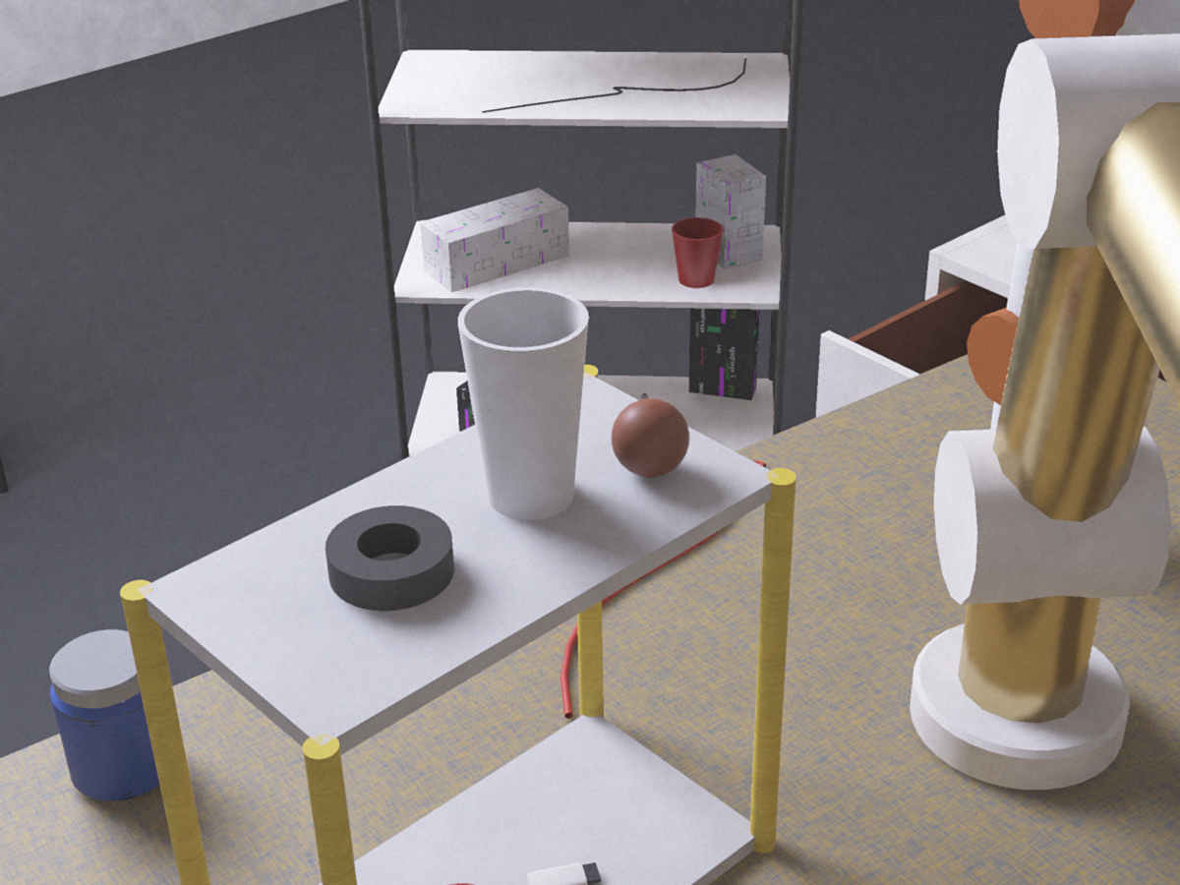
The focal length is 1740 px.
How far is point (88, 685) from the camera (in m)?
1.094
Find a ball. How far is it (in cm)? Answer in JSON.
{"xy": [650, 438], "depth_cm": 92.2}
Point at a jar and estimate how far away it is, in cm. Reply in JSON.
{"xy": [102, 717], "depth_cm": 109.8}
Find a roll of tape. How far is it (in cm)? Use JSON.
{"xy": [394, 575], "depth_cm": 84.8}
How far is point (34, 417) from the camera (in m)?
3.028
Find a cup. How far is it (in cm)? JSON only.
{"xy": [526, 395], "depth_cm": 86.8}
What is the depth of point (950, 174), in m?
3.811
